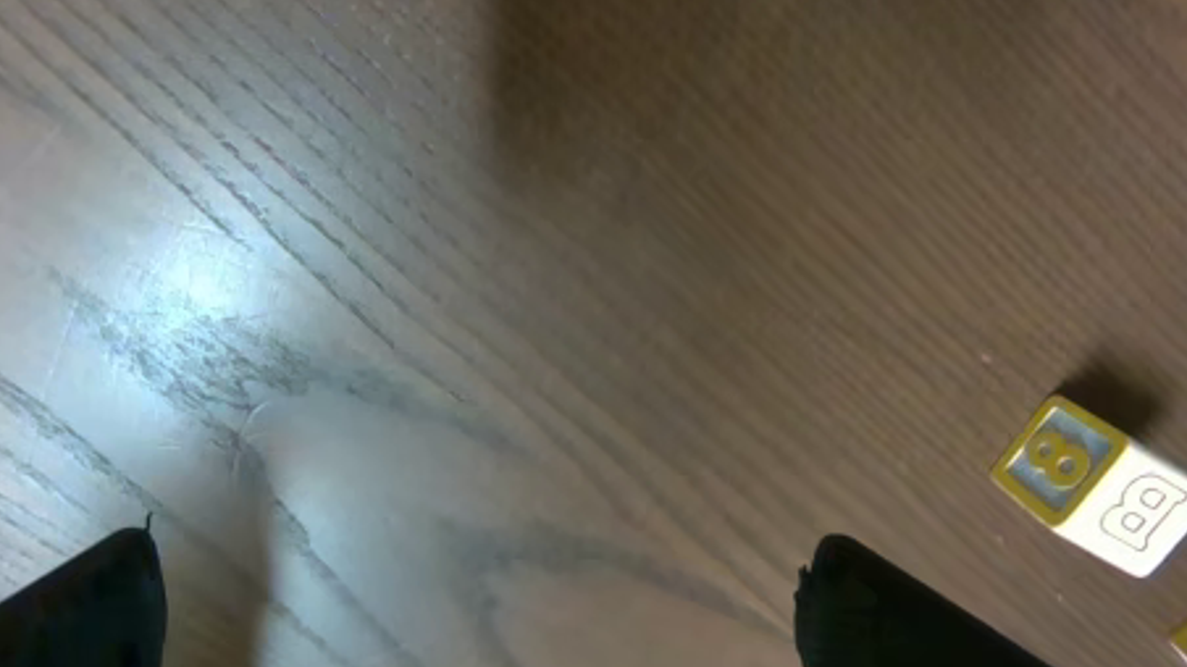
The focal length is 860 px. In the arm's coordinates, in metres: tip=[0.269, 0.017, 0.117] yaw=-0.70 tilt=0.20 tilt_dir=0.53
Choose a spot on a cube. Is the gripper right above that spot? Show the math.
Cube: at (1117, 500)
Spot straight below the gripper: (447, 278)
Error right in the image ≈ 0.165 m
Error up in the image ≈ -0.049 m
Image right, in the arm's axes = (cos(yaw), sin(yaw)) = (cos(-0.70), sin(-0.70)) = (0.765, -0.644)
Image up, in the arm's axes = (-sin(yaw), cos(yaw)) = (0.644, 0.765)
Move = error right · image right + error up · image up = 0.165 · (0.765, -0.644) + (-0.049) · (0.644, 0.765) = (0.095, -0.144) m
Target = tip + move = (0.269, 0.017) + (0.095, -0.144) = (0.364, -0.127) m
Length of the move = √(0.095² + (-0.144)²) = 0.173 m
Lined up (within 0.02 m)? 0.173 ≥ 0.02, so no
